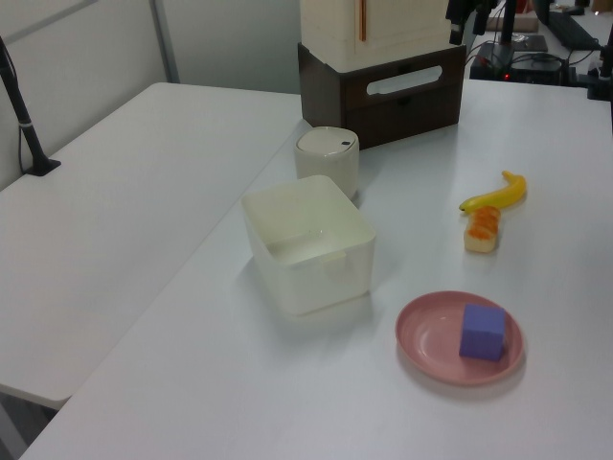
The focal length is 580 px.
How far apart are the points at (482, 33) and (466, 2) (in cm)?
9.8
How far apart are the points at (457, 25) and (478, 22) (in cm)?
10.2
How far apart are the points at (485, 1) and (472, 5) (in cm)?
7.2
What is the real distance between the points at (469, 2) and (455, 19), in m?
0.049
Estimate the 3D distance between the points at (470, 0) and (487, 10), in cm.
7.5
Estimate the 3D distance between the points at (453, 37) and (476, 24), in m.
0.098
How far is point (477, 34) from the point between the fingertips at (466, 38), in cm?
4.3
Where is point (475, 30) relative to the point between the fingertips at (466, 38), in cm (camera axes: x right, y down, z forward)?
2.4, -2.5, 2.7
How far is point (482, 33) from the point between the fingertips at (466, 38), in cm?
4.4
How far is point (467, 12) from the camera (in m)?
1.022
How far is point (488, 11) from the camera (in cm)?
108.3
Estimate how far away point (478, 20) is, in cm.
110.3
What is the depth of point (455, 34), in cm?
103.8
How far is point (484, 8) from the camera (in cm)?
109.1
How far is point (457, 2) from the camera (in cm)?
99.7
